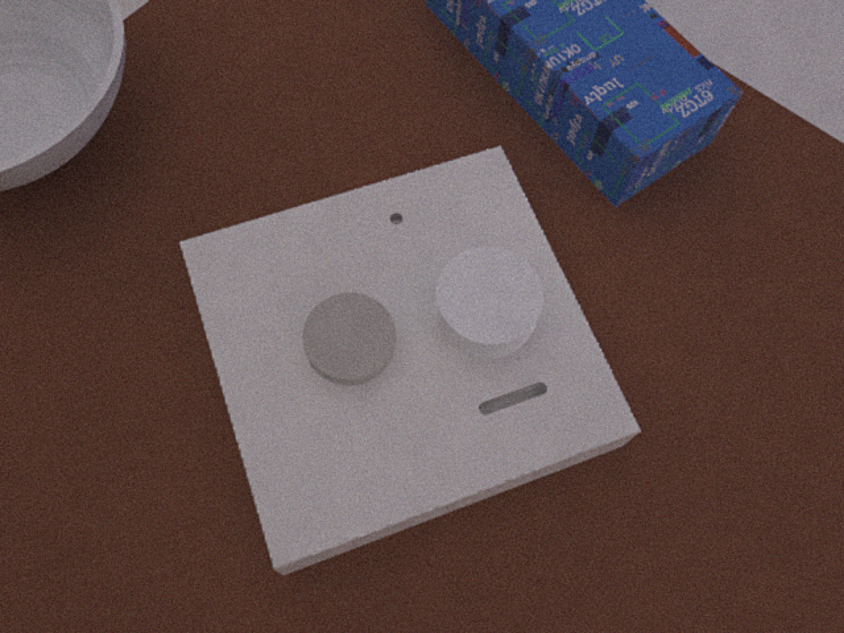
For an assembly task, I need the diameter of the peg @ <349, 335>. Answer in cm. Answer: 4 cm
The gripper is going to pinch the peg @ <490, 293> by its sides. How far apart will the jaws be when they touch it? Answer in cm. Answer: 4 cm
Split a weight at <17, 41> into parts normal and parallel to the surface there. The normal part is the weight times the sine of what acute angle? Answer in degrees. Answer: 44 degrees
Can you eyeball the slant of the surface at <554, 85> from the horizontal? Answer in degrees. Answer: 89 degrees
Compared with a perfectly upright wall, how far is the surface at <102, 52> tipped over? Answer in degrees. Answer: 36 degrees
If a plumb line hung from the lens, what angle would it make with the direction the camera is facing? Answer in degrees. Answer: 23 degrees
